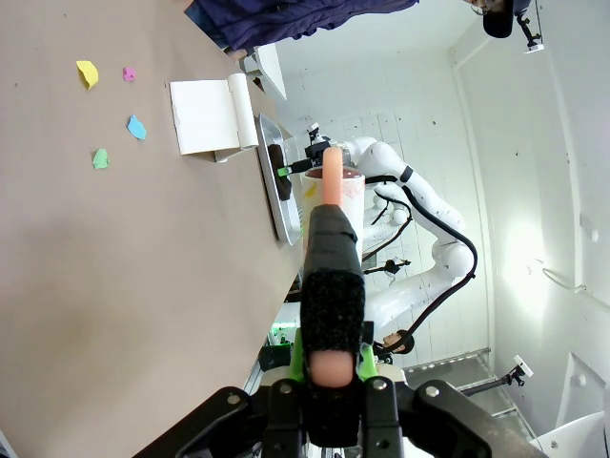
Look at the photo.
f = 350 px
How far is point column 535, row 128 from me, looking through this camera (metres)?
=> Somewhere near 2.237m.
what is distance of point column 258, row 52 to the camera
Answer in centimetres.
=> The depth is 119.8cm.
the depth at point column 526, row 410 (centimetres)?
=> Close to 286.1cm.
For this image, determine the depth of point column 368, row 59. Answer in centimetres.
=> Estimated at 368.9cm.
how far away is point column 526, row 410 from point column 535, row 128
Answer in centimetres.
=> Around 288.5cm.
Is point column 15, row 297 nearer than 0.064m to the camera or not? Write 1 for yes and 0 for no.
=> 0
